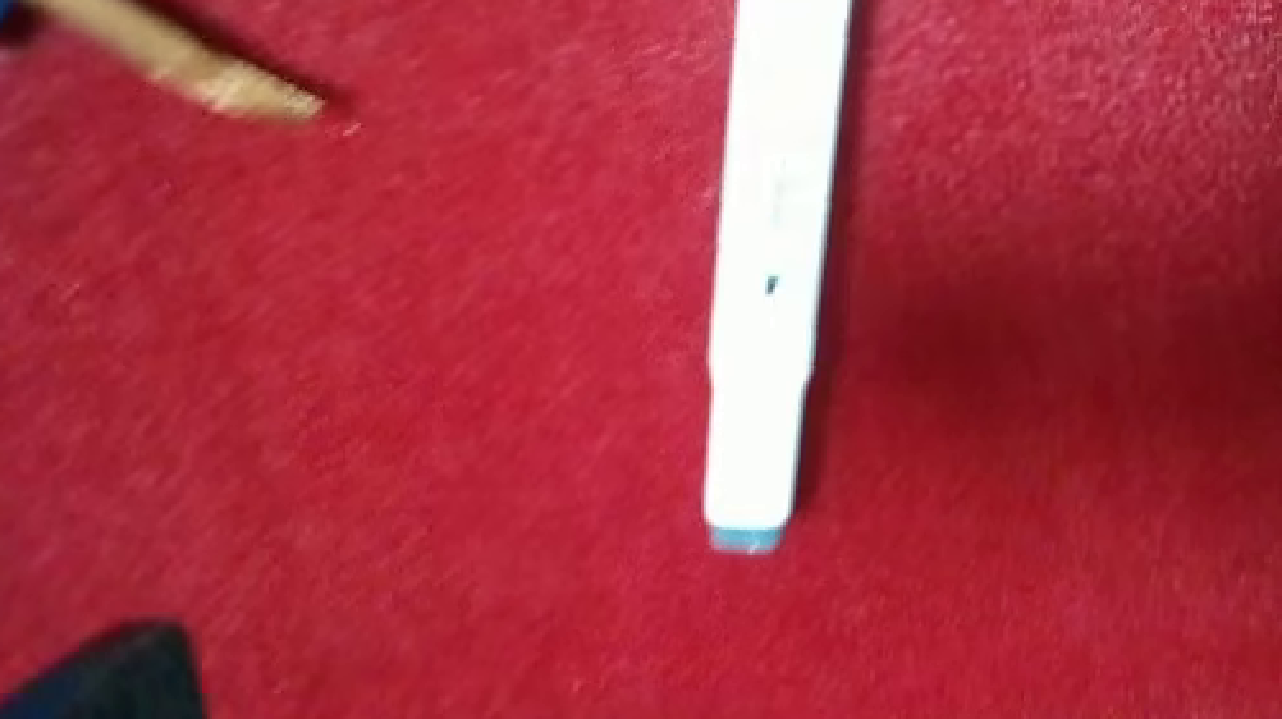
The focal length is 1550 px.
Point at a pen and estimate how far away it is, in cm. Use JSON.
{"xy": [781, 124], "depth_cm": 23.1}
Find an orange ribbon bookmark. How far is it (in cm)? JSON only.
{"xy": [175, 57], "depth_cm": 22.0}
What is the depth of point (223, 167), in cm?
23.4
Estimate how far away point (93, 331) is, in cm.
24.0
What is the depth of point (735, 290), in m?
0.238
